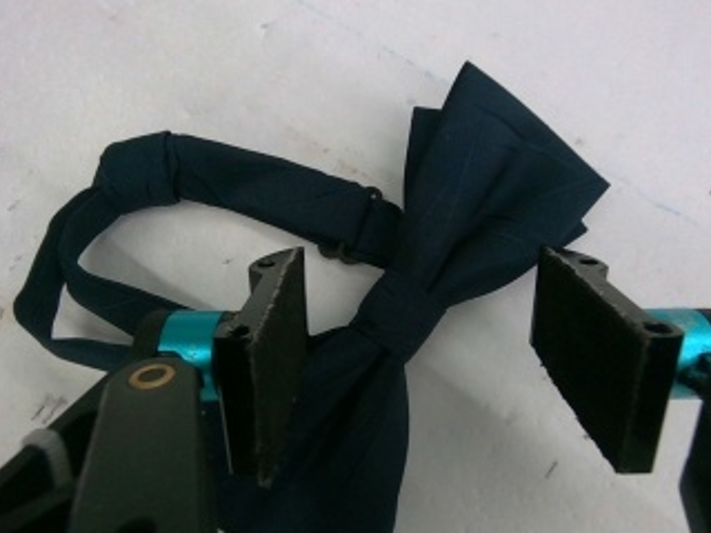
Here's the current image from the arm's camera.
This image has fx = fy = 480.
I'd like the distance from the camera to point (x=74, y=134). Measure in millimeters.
145
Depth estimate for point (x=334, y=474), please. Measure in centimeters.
9.7
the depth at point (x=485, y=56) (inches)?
5.6
